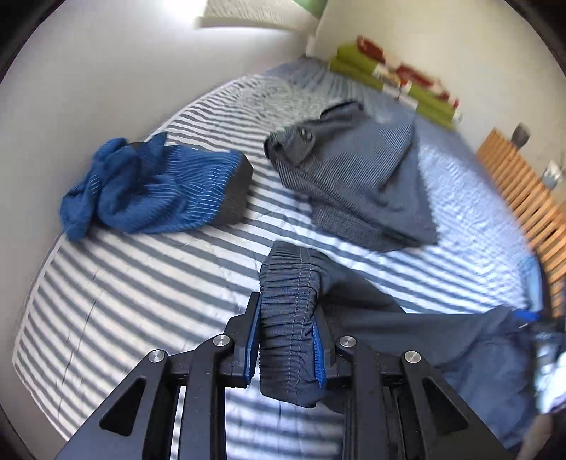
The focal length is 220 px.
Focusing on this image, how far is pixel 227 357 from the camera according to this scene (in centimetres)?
6.9

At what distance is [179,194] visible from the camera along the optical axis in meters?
0.247

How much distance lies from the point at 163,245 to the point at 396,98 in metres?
1.486

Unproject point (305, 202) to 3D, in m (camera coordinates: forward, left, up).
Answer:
(0.322, -0.032, 0.053)

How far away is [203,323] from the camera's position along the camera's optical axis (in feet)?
0.673

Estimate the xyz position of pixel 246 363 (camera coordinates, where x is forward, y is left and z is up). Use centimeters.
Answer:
(6.6, 1.3, -4.3)

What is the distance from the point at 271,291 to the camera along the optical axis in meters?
0.117

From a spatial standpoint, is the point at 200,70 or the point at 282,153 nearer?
the point at 282,153

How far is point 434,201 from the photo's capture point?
44.4 centimetres

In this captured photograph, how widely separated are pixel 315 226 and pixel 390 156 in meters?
0.159

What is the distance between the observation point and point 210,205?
9.63 inches

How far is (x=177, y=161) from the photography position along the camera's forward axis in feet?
0.896

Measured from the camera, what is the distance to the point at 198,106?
435 millimetres

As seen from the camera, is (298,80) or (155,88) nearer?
(155,88)

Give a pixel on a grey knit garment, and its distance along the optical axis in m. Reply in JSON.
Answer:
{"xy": [354, 180], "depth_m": 0.276}

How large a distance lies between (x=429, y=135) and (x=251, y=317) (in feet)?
3.617

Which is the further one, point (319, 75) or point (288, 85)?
point (319, 75)

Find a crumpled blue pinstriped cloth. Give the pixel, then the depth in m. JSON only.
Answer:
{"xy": [142, 191], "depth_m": 0.238}

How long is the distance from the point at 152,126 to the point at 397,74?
1.395m
